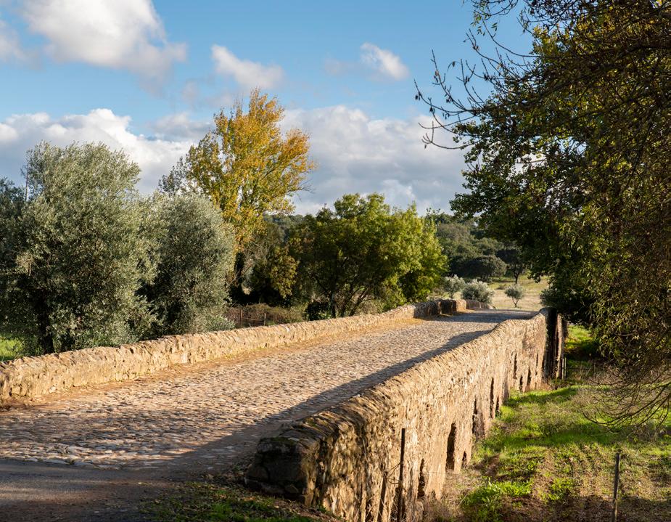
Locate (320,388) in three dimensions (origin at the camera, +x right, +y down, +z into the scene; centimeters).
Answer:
(-27, 241, 1133)

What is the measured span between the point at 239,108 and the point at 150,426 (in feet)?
93.3

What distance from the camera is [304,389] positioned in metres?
11.2

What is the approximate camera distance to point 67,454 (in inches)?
250

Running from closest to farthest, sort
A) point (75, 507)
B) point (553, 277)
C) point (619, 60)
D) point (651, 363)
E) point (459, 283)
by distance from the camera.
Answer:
point (75, 507) → point (619, 60) → point (651, 363) → point (553, 277) → point (459, 283)

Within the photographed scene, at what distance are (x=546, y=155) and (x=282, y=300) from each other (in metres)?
32.3

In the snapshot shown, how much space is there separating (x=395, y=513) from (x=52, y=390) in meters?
5.43

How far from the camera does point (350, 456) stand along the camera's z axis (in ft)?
22.1

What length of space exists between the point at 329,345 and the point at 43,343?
769cm

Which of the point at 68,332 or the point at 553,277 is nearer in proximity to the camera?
the point at 68,332

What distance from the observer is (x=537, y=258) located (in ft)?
83.3

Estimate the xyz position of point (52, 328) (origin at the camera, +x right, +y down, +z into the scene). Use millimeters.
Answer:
(-6605, 1575, 14016)

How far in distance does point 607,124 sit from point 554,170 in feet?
2.72

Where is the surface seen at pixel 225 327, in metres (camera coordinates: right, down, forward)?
(-3.87, 2.31, 21.05)

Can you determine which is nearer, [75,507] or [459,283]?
[75,507]

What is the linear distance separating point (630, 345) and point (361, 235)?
26.8 m

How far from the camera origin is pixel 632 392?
8.99m

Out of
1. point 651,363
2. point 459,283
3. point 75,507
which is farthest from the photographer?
point 459,283

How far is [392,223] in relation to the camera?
3638 cm

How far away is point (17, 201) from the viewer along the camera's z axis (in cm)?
1448

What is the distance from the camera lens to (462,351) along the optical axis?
13523 mm

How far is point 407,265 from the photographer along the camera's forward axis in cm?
3656

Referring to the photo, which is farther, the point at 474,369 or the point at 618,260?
the point at 474,369
